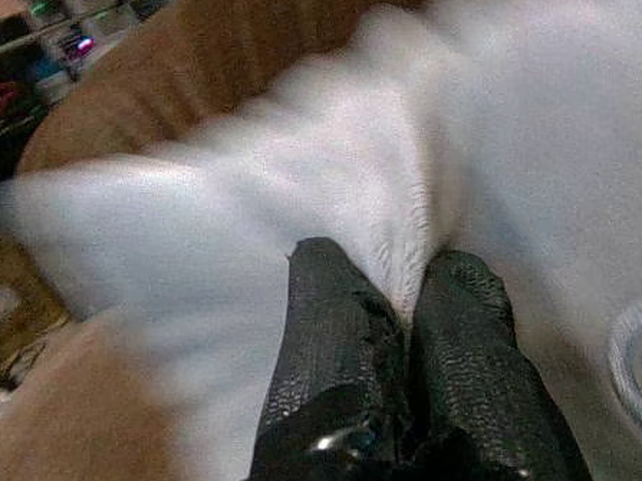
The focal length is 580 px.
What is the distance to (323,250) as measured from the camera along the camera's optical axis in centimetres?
8.4

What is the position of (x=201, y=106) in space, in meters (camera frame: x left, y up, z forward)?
(0.156, 0.176, 0.770)

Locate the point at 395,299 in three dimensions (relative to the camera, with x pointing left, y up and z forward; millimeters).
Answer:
(-11, -8, 82)

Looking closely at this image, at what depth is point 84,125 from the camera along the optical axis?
2.573ft

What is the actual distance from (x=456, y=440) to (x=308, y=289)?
0.028 meters

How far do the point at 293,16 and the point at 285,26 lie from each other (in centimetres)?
1.7

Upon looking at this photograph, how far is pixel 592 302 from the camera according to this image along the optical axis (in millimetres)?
92

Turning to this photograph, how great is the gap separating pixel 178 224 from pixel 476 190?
0.064m

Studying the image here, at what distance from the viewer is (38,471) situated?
46.6cm

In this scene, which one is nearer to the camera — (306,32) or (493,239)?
(493,239)

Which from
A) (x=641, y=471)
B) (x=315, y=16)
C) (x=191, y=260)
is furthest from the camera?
(x=315, y=16)

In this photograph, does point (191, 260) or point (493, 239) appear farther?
point (191, 260)

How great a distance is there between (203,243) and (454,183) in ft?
0.181

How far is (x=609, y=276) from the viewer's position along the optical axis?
9.2cm

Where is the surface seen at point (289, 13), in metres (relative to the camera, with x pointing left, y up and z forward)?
(0.037, 0.267, 0.679)

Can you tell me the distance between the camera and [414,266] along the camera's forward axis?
8.4cm

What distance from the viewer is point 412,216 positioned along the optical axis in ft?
0.297

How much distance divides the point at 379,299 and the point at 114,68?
0.824 meters

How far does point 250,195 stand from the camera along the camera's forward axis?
0.119 metres

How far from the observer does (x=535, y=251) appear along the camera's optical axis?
3.84 inches

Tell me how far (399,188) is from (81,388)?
20.06 inches

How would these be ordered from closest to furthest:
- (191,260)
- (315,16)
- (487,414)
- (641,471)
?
(487,414) → (641,471) → (191,260) → (315,16)
